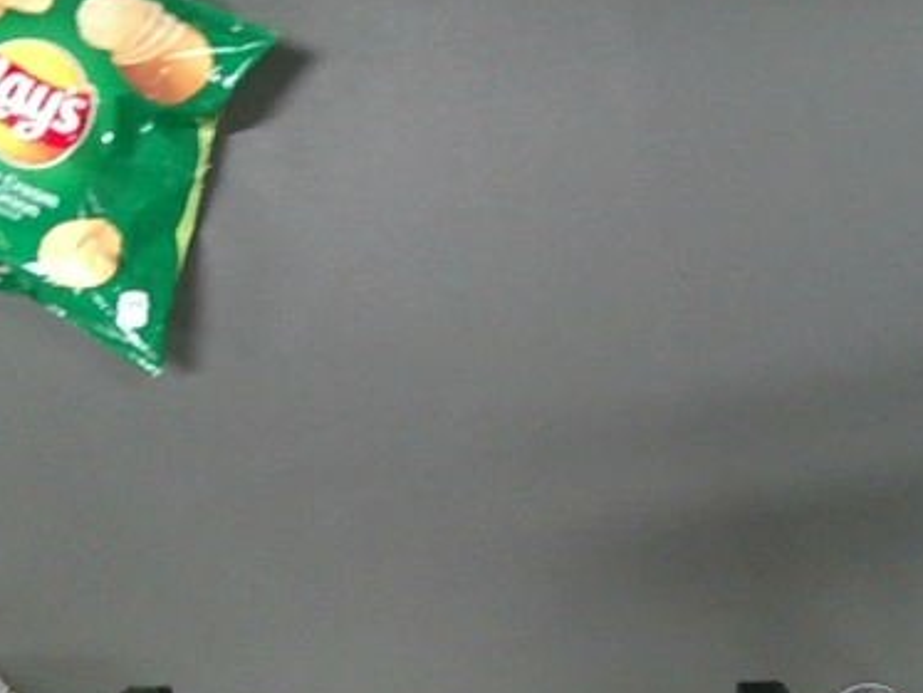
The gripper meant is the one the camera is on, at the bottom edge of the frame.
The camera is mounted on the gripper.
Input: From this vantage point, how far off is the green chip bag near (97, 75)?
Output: The distance between the camera and the green chip bag near (97, 75) comes out to 18.8 inches.
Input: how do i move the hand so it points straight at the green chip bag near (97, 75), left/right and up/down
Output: For the TCP to aim directly at the green chip bag near (97, 75), the required in-plane correction is 7.7 inches left and 5.9 inches up.
